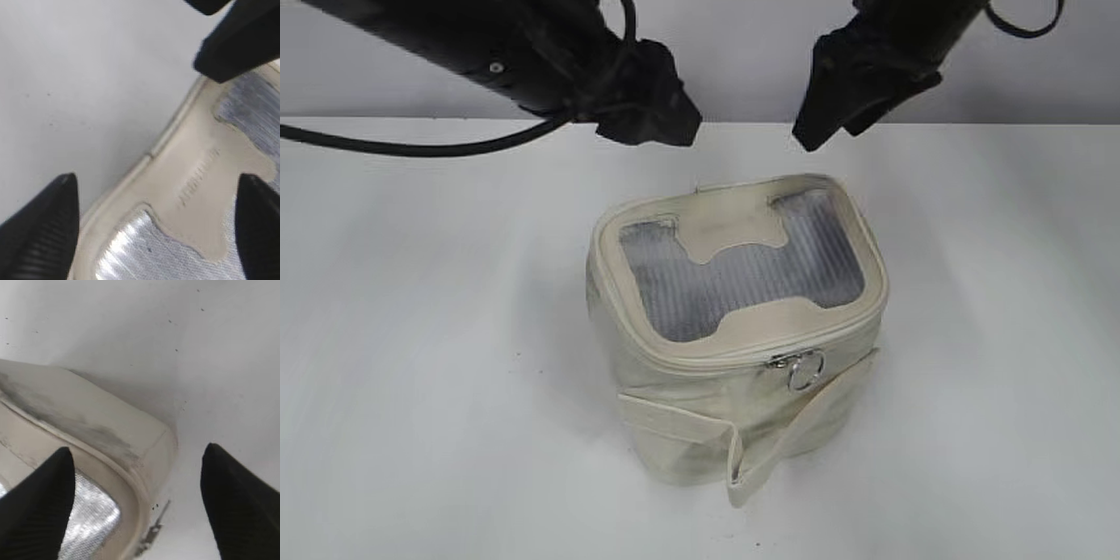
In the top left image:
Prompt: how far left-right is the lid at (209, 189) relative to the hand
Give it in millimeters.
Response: Probably 30 millimeters right.

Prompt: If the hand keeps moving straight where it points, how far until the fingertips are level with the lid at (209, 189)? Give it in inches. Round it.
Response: Approximately 3 inches.

